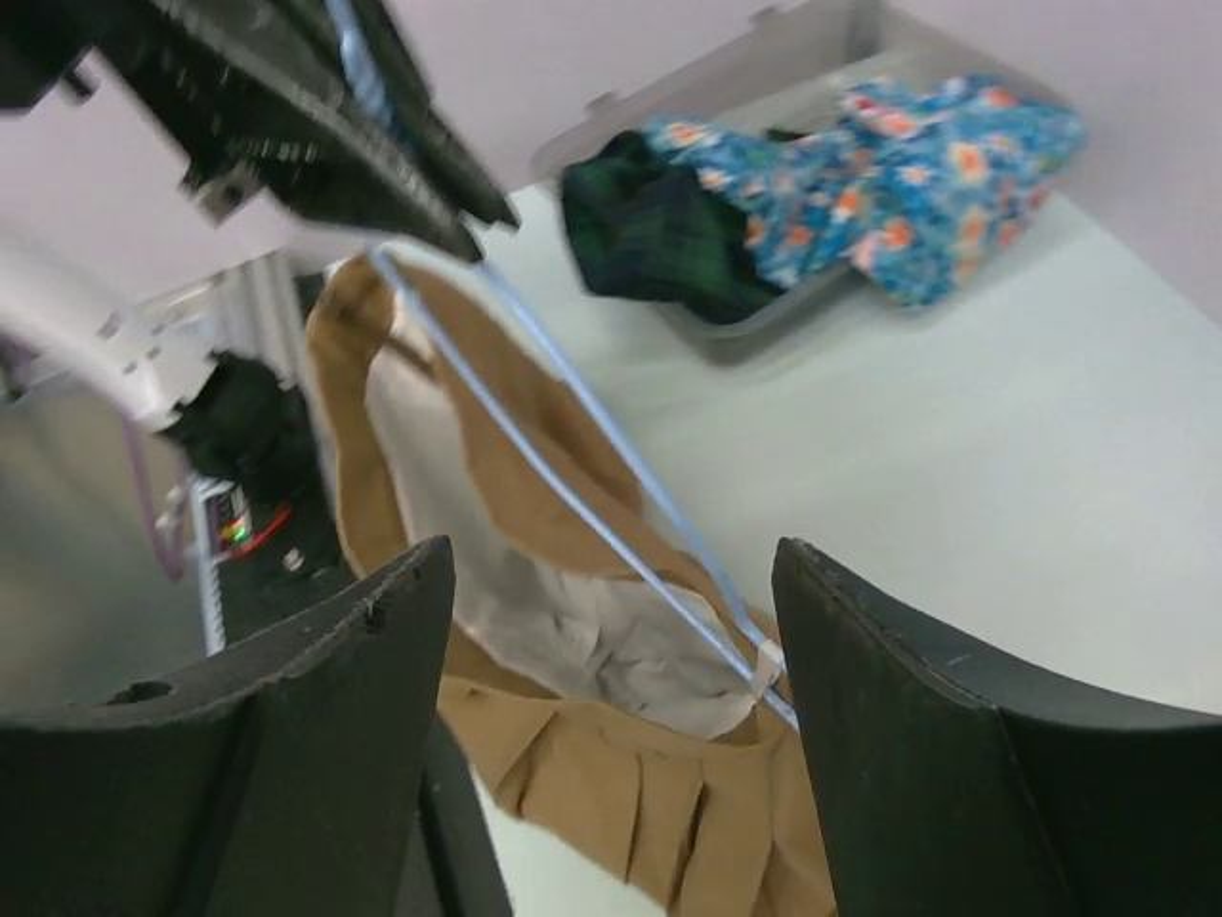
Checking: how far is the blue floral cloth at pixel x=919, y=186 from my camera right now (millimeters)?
566 millimeters
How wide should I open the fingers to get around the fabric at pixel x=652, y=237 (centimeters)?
13 centimeters
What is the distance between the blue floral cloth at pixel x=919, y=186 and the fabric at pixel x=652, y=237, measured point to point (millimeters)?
207 millimeters
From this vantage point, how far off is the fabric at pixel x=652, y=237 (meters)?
0.58 meters
